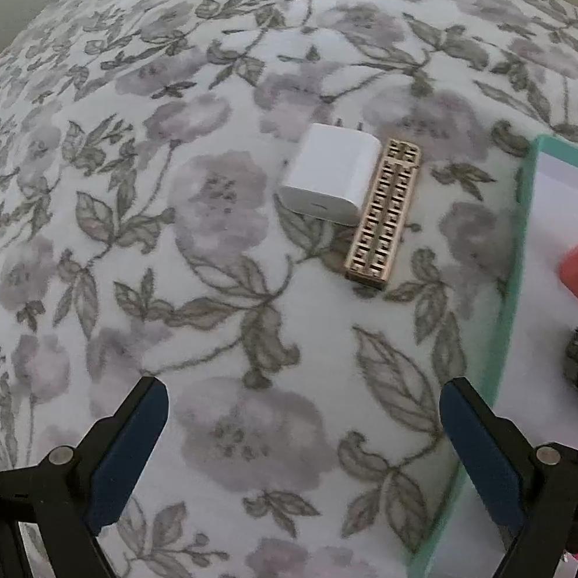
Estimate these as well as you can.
Q: What's farther from the viewpoint: the gold patterned bar at (369,264) or the floral cloth at (94,231)?
A: the floral cloth
Q: Grasp planning: width of the gold patterned bar at (369,264)?
A: 20 millimetres
Q: Can you tell how far the white charger block at (327,180) is from the camera?
A: 162 millimetres
